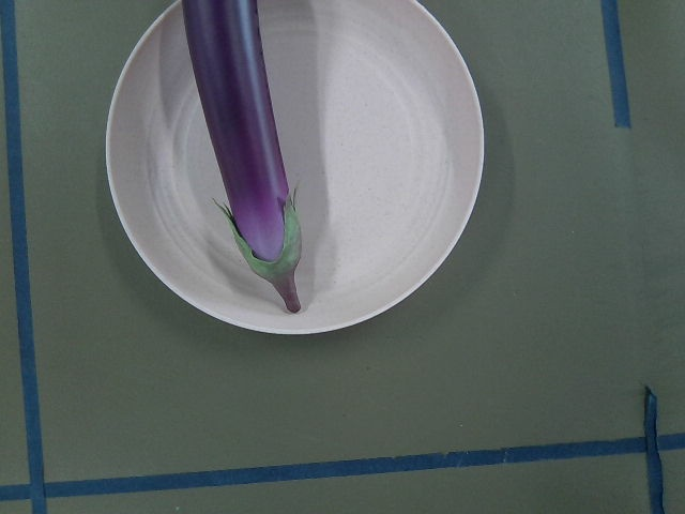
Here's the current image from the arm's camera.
[INFO] depth reading for point x=203, y=124: 32.4 cm
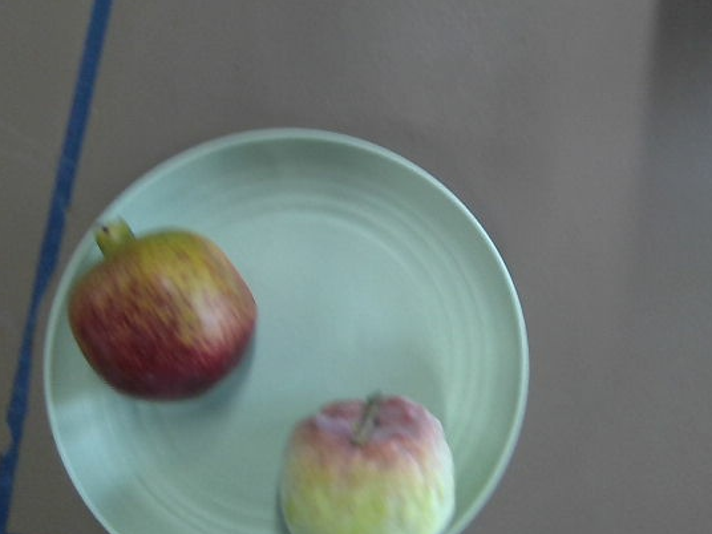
[INFO] depth reading for point x=93, y=9: 33.2 cm
